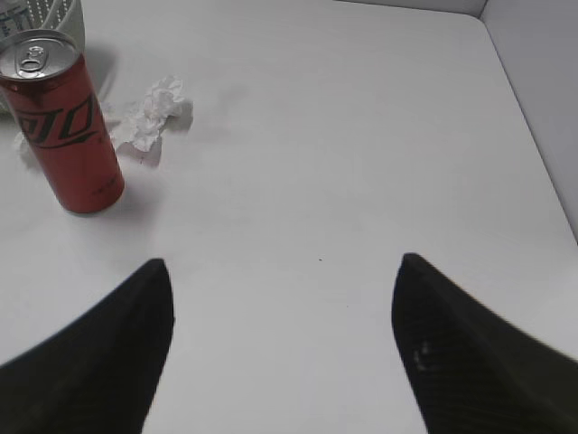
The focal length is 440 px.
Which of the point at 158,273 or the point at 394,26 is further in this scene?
the point at 394,26

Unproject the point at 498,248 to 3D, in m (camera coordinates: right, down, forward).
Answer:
(0.179, 0.041, 0.386)

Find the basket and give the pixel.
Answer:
[45, 14]

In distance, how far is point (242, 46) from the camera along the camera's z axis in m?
0.55

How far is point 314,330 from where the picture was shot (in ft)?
1.06

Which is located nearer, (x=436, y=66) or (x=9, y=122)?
(x=9, y=122)

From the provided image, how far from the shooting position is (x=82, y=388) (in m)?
0.07

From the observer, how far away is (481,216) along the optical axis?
407 mm

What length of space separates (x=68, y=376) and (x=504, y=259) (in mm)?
378

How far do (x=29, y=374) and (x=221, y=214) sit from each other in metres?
0.32

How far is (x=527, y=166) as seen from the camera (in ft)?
1.49

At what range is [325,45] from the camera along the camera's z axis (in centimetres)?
56.6

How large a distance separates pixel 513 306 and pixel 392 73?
12.14 inches

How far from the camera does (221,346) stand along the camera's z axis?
1.016 feet

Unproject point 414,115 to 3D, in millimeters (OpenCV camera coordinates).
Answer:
(138, -95, 493)

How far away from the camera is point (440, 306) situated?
0.09m

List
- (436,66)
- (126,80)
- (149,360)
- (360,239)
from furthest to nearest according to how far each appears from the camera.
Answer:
(436,66)
(126,80)
(360,239)
(149,360)

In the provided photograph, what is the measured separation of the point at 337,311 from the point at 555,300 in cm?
17.8
